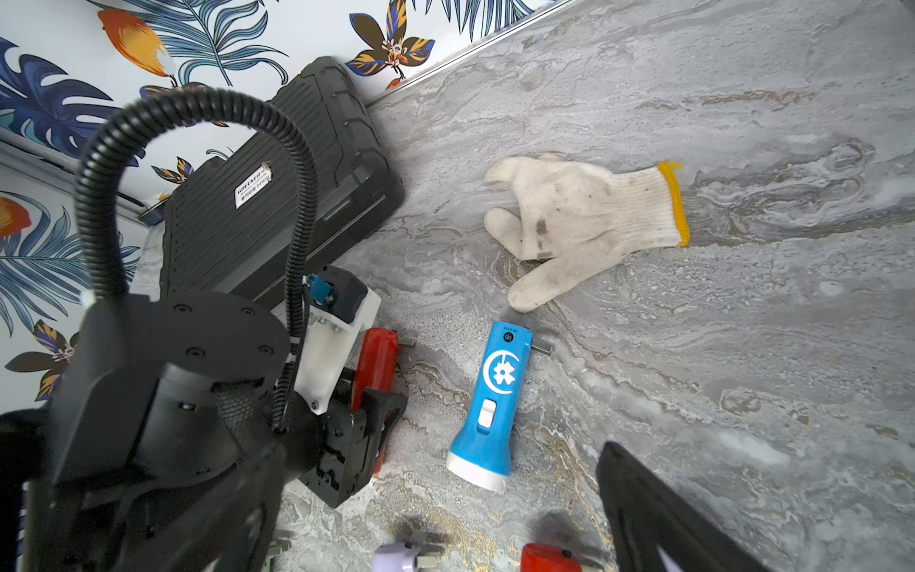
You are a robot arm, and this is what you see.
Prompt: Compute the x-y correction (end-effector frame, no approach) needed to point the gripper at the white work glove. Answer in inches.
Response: right by 5.3 inches; up by 0.3 inches

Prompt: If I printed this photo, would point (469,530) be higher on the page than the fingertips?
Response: no

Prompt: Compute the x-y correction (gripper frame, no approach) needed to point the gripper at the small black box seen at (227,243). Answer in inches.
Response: left by 11.3 inches; down by 2.3 inches

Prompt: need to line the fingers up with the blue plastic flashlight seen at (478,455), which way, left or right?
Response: right

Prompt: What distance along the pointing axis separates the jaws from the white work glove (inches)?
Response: approximately 8.7 inches

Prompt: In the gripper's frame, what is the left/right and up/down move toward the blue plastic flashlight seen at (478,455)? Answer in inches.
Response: right by 1.0 inches; down by 4.9 inches

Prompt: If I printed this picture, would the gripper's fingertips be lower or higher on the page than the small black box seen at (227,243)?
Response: lower

